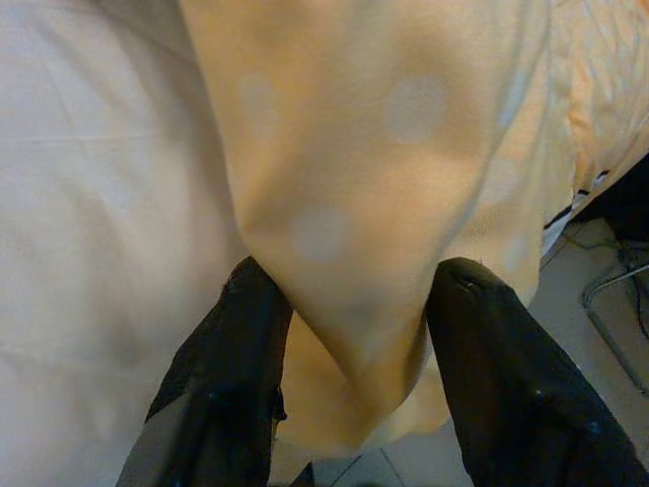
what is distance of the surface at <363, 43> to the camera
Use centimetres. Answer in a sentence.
The surface at <363, 43> lies at roughly 6.2 centimeters from the camera.

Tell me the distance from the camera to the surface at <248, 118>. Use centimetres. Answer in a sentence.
Relative to the camera, the surface at <248, 118> sits at a depth of 7.0 centimeters.

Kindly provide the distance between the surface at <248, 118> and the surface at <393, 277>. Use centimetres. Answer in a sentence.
The actual distance between the surface at <248, 118> and the surface at <393, 277> is close to 3.7 centimeters.

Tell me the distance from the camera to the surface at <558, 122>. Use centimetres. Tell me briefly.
The surface at <558, 122> is at a depth of 26.2 centimeters.

